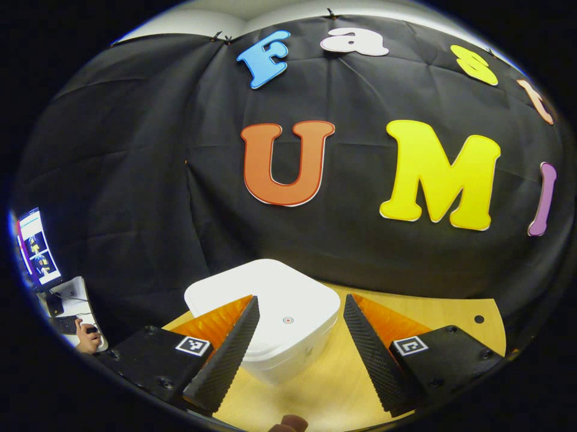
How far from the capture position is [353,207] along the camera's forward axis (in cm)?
47.9

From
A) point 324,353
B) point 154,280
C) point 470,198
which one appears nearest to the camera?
point 470,198

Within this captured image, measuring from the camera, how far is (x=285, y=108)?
20.39 inches

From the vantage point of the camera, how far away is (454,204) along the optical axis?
13.86 inches

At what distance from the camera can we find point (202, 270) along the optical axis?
0.935 m

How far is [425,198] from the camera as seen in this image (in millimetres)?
387

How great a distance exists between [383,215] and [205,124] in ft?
2.520

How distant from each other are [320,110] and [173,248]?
910 mm

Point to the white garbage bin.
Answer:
(274, 327)

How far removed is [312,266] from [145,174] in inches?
31.85

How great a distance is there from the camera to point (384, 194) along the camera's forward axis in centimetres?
43.7

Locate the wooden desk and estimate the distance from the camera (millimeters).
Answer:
(439, 317), 428 millimeters

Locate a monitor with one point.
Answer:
(36, 245)

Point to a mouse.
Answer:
(91,330)

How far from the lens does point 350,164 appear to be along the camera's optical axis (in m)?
0.464

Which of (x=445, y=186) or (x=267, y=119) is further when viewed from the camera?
(x=267, y=119)

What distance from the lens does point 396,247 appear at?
447mm

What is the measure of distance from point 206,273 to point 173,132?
2.736 ft

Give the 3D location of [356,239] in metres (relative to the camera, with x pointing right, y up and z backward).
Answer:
(0.184, -0.071, -0.493)

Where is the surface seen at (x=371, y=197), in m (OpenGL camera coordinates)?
(0.210, 0.056, -0.453)

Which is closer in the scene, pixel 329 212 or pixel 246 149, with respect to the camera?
pixel 329 212
